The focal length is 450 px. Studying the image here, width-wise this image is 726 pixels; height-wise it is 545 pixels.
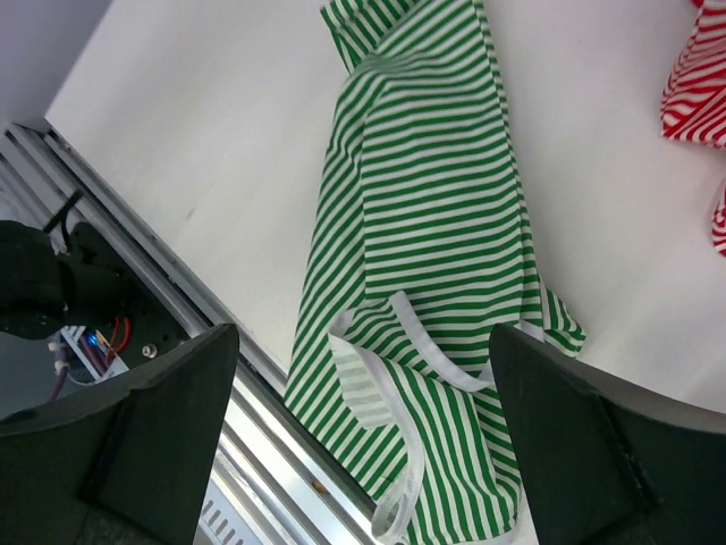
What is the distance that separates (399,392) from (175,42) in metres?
0.45

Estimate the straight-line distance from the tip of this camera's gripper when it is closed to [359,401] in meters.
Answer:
0.16

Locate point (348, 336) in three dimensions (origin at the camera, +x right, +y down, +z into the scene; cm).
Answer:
(-1.4, 4.3, 32.3)

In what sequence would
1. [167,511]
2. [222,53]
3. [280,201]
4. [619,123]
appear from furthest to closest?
[222,53] → [280,201] → [619,123] → [167,511]

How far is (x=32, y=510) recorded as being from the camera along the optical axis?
0.06 m

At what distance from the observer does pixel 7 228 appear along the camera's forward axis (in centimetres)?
35.3

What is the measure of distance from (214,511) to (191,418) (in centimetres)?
35.2

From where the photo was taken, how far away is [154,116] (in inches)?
19.04

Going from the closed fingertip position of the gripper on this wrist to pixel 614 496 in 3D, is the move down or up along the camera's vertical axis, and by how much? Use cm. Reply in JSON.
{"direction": "down", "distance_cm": 1.8}

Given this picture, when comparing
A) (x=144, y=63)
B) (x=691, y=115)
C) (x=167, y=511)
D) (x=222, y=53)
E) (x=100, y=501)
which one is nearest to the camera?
(x=100, y=501)

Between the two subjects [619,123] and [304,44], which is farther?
[304,44]

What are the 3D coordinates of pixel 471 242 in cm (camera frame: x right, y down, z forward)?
(7.6, -2.6, 32.5)

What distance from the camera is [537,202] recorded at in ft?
1.08

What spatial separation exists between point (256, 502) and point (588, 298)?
12.59 inches

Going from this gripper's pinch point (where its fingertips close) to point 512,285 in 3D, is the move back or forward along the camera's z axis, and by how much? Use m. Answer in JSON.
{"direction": "forward", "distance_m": 0.154}

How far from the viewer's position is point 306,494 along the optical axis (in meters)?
0.37

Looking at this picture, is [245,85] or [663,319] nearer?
[663,319]

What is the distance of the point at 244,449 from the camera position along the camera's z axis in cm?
39.7

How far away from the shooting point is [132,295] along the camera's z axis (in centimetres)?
45.0

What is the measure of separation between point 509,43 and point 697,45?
133 mm

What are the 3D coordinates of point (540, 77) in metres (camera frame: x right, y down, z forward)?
(0.133, -0.153, 0.339)

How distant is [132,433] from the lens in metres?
0.08

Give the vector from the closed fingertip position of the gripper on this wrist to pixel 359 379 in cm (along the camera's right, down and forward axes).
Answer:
(-0.4, 4.9, 14.7)

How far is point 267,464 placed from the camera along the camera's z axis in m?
0.39

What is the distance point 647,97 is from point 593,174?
64 mm

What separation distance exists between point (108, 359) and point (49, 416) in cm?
44.8

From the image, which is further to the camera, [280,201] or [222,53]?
[222,53]
